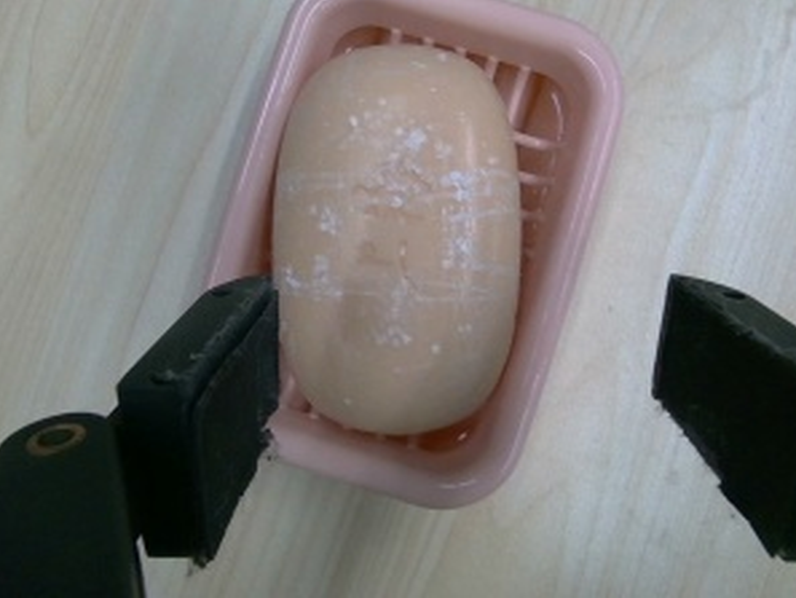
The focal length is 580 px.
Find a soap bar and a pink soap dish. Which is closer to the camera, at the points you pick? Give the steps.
Soap bar: at (395, 207), depth ≈ 12.6 cm
Pink soap dish: at (368, 6), depth ≈ 14.8 cm
Comparison: 12.6 < 14.8
Answer: soap bar
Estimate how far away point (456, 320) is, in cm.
12.6
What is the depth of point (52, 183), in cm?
17.3
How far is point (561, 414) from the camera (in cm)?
16.8
